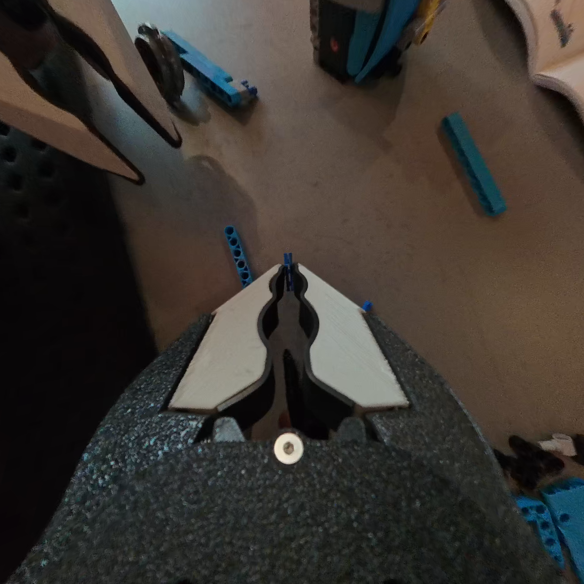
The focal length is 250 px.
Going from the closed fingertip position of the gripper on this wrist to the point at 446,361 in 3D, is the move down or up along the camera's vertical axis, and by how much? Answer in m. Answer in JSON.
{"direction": "down", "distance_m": 0.057}

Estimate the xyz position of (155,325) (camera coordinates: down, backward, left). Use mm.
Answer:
(23, -169, 94)

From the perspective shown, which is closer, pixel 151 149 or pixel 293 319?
pixel 293 319

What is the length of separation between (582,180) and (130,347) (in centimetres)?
30.1

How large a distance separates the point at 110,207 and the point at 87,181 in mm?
21

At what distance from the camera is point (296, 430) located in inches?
5.74

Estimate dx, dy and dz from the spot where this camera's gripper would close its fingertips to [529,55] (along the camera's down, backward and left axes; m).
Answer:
(-0.136, -0.004, -0.153)

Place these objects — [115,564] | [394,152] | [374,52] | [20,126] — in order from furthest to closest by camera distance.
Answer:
[394,152] > [374,52] > [20,126] > [115,564]

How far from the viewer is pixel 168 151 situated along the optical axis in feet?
0.59

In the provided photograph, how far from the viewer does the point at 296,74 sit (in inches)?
7.02

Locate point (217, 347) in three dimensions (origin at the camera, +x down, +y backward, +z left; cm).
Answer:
(1.8, -8.1, 2.5)

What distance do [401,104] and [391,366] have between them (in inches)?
7.25

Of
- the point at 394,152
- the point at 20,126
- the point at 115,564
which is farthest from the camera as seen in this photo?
the point at 394,152

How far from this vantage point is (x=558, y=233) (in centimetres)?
15.1

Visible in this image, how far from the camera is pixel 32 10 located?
0.10m

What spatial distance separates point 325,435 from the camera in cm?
15.2

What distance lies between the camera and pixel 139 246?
176 mm

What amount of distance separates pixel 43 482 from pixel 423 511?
8.36 inches

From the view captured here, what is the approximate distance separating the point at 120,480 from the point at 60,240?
174mm

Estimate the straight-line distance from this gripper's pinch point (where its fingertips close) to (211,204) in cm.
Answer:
7.7

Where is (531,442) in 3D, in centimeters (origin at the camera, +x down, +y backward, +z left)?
(8.6, -14.0, -13.7)

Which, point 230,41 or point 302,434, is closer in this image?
point 302,434

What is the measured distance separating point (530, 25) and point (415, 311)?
190 mm

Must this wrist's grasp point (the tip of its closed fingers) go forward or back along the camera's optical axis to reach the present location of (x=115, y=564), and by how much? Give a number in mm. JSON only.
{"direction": "back", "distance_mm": 114}

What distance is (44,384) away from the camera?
0.15 m

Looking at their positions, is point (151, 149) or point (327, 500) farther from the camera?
point (151, 149)

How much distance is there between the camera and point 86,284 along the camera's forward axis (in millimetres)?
156
